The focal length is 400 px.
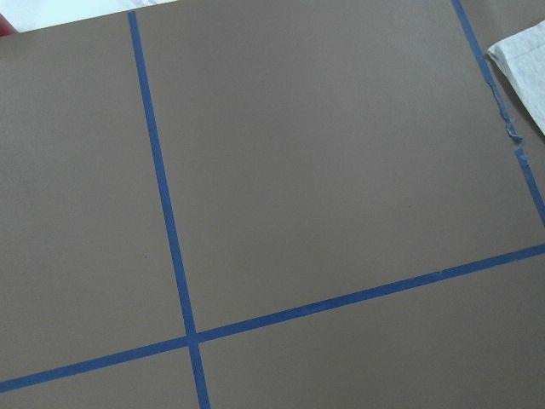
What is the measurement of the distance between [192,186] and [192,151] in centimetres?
4.2

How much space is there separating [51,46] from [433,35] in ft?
1.542

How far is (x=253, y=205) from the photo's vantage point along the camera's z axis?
44.1 cm

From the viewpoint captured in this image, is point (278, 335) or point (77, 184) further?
point (77, 184)

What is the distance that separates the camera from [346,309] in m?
0.416

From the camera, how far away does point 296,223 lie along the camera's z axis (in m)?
0.436

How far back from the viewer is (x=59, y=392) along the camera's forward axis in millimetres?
396

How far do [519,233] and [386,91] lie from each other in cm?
21.8

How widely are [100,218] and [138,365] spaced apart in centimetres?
16.2

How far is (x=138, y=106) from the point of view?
1.530ft

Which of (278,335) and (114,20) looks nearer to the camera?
(278,335)

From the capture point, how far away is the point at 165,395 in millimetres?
396

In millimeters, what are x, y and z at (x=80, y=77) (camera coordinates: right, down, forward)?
(-231, -156, 475)

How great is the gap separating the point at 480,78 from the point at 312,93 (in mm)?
205

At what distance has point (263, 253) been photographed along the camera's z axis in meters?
0.429

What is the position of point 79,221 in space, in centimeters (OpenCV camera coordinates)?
(-21.2, 1.7, 43.5)

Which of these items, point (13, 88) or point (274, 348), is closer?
point (274, 348)

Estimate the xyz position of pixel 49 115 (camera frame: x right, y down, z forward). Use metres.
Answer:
(-0.261, -0.107, 0.463)

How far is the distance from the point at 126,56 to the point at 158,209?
19.7cm

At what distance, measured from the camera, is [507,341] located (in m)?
0.409

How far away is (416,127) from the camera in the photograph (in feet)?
1.518
